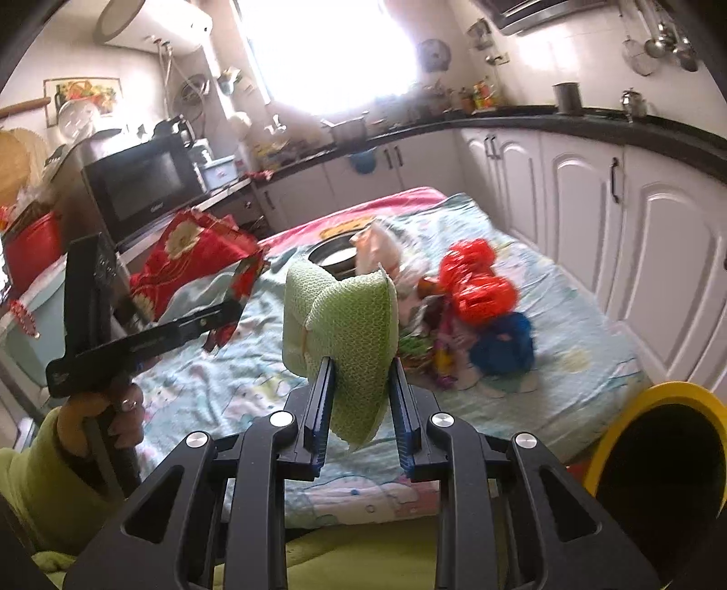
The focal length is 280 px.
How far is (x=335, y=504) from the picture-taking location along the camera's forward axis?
18.1 centimetres

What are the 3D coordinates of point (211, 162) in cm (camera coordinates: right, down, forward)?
(-75.4, -68.1, 112.8)

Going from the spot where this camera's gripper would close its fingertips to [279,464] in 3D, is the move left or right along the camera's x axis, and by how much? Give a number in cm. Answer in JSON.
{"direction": "left", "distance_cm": 2.4}

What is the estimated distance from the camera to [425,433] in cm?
7.7

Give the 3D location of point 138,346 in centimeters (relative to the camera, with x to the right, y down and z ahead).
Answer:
(-14.4, 3.2, 13.6)

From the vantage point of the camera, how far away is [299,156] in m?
1.842

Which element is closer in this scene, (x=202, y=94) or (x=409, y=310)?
(x=409, y=310)

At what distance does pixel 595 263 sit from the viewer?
668 millimetres

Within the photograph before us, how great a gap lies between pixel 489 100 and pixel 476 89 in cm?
15.0

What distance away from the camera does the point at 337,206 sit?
1.644 m

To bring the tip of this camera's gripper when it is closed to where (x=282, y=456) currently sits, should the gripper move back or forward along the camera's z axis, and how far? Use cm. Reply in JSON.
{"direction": "back", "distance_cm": 6.3}

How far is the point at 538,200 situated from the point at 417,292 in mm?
940

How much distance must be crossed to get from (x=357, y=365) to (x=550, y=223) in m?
1.116

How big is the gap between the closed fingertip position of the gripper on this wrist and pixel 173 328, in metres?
0.134

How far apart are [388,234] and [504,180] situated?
115.8 cm

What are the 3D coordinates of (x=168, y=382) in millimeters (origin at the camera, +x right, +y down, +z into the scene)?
(-332, 145, 380)

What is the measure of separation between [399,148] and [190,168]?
1.184 m

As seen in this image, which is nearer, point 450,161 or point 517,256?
point 517,256

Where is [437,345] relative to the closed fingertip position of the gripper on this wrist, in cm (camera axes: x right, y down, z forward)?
(7.0, 0.8, 12.2)

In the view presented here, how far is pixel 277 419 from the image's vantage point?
7.7 centimetres

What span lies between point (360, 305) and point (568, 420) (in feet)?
0.676

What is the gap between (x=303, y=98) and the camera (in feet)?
5.604

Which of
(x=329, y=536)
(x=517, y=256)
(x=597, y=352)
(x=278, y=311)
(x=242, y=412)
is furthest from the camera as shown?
(x=278, y=311)

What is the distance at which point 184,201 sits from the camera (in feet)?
2.373

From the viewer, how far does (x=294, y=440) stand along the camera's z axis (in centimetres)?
7.4

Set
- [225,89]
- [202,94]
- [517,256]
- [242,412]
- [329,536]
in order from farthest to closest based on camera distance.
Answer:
[225,89] → [202,94] → [517,256] → [242,412] → [329,536]

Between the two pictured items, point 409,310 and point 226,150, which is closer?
point 409,310
